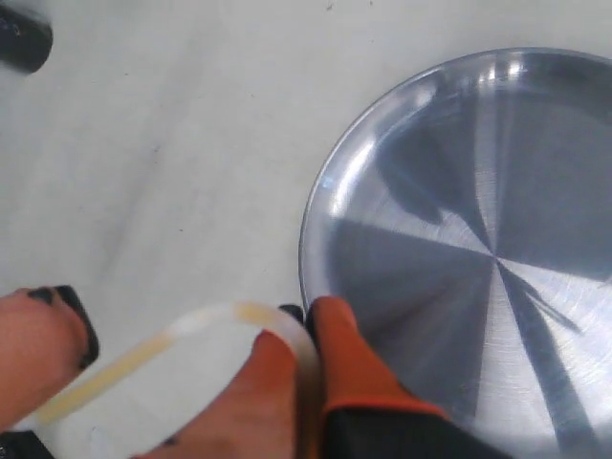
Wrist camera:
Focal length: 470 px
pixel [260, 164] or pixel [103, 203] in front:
Pixel [260, 164]
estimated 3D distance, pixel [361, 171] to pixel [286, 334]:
0.256 m
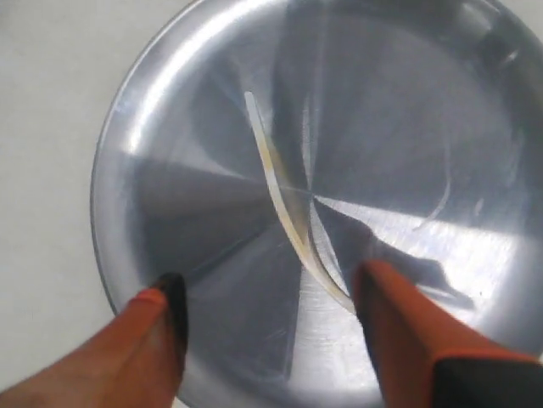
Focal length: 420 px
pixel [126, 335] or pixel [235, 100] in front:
Pixel [126, 335]
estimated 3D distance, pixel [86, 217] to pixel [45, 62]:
0.112 m
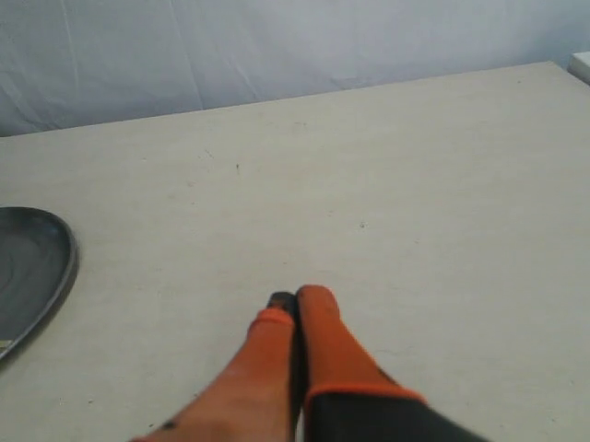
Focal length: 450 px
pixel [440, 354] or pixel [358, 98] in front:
Pixel [440, 354]
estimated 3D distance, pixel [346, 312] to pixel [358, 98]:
0.377 m
